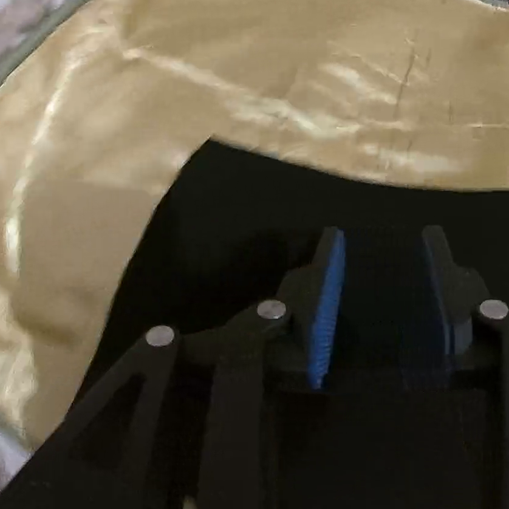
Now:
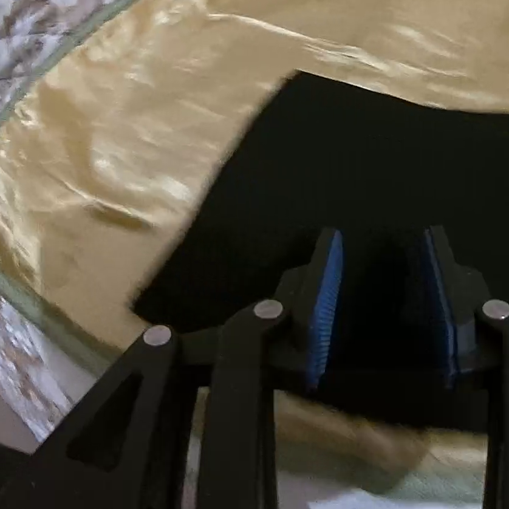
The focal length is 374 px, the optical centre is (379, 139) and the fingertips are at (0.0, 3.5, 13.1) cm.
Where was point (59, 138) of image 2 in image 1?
out of view
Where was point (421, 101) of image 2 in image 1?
[349, 169]
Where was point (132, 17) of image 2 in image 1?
[41, 60]
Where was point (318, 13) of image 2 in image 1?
[249, 42]
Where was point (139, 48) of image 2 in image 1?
[47, 101]
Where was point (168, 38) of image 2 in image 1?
[77, 88]
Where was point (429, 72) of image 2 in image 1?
[363, 125]
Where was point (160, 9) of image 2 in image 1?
[71, 47]
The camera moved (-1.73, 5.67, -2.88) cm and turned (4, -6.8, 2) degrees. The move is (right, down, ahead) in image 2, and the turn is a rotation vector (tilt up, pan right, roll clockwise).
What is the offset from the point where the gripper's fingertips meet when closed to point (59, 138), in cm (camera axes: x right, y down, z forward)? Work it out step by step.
Match in image 1: out of view, so can't triangulate
Depth: about 14.5 cm
Right of the camera: about -17.0 cm
Down from the camera: about -0.1 cm
Offset = (right, down, depth) - fingertips = (-17.0, -0.1, 14.5) - (0.0, 3.5, 13.1) = (-17.0, -3.6, 1.4) cm
Would closing now pinch that exact spot? no
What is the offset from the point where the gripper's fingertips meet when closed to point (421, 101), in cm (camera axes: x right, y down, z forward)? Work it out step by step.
Match in image 1: (349, 169)
Lens distortion: small
With the camera's turn undone = (349, 169) rotated by (-4, 6.8, -2) degrees = (395, 196)
Parallax in y = 196 - 101 = 95 px
Pixels from centre = 196 - 139 = 57 px
Depth = (focal length * move down - pixels from centre * move ahead) / parallax = (374 * 5.67 - 57 * (-2.88)) / 95 = (2120.58 - (-164.16)) / 95 = 2284.74 / 95 = 24.0 cm
Right of the camera = (x - centre x) * depth / focal length = (421 - 379) * 24.0 / 374 = 2.7 cm
Down from the camera = (y - centre y) * depth / focal length = (101 - 139) * 24.0 / 374 = -2.4 cm
Offset = (right, down, depth) - fingertips = (2.7, -2.4, 24.0) - (0.0, 3.5, 13.1) = (2.7, -5.9, 10.9) cm
Would closing now pinch that exact spot? no
